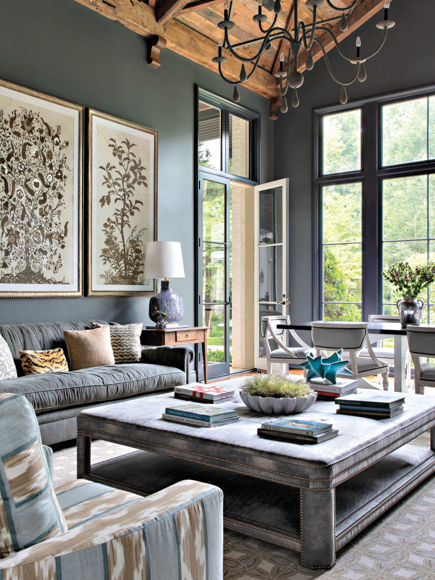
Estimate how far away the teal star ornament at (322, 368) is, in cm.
327.9
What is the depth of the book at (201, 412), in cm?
248.8
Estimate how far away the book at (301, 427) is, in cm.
219.5
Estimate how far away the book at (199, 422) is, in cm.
245.1
